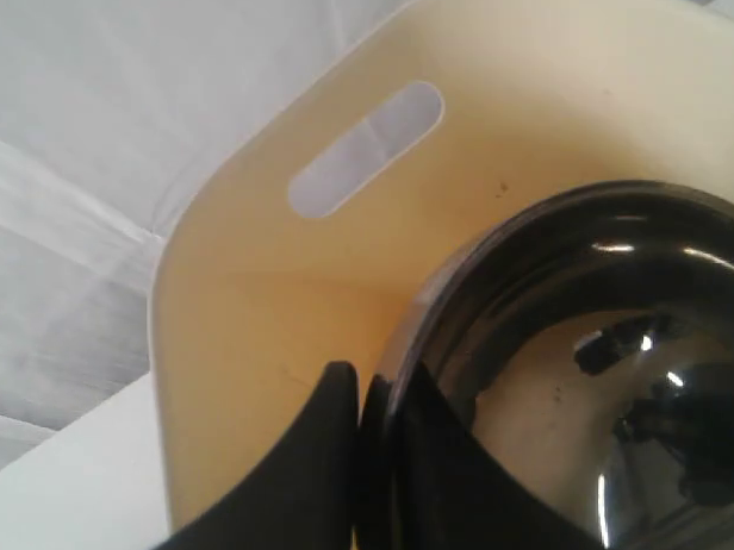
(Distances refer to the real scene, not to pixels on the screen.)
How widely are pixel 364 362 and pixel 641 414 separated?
5.48 inches

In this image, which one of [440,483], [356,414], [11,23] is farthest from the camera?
[11,23]

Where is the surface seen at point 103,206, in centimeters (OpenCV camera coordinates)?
(-18.4, -4.8, 41.0)

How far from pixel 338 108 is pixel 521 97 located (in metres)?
0.068

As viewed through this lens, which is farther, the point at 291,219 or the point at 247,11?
the point at 247,11

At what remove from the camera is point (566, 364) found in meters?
0.153

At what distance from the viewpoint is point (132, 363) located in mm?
544

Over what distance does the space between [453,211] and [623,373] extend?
0.123m

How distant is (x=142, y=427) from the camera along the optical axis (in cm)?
42.5

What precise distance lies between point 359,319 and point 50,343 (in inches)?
13.65

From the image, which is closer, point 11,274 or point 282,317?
point 282,317

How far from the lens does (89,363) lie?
0.529 m

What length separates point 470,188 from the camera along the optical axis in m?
0.254

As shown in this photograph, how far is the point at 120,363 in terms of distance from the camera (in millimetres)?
540

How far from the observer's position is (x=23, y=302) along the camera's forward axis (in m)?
0.458

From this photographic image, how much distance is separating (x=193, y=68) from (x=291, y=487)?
33.0cm

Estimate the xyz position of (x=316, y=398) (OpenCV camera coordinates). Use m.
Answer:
(-0.009, 0.021, 0.100)

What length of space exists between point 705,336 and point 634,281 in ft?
0.079

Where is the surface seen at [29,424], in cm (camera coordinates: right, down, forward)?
(-32.1, 14.2, 57.1)

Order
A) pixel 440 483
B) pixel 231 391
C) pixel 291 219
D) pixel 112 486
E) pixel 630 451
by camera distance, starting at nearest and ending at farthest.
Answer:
pixel 440 483
pixel 630 451
pixel 231 391
pixel 291 219
pixel 112 486

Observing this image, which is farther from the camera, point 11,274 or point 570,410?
point 11,274

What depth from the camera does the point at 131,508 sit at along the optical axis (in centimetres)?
39.2

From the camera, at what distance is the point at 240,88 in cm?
36.9
